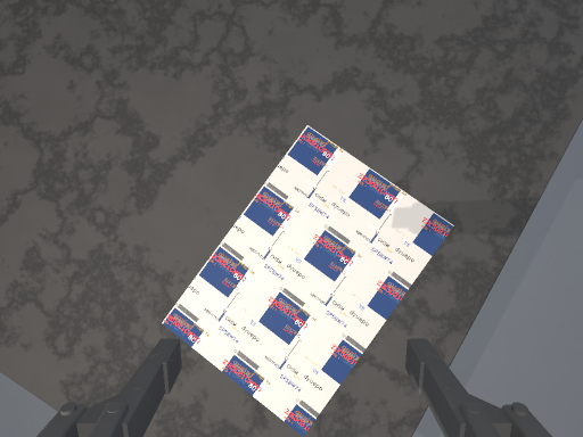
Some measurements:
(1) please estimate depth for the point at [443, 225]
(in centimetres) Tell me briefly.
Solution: Close to 42.6 centimetres.
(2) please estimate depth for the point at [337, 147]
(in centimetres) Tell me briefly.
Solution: Close to 44.3 centimetres.
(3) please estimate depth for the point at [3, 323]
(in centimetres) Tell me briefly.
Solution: Close to 45.4 centimetres.
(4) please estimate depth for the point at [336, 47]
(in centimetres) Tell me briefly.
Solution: Close to 45.4 centimetres.
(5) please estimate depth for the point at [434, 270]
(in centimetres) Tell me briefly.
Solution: Close to 42.2 centimetres.
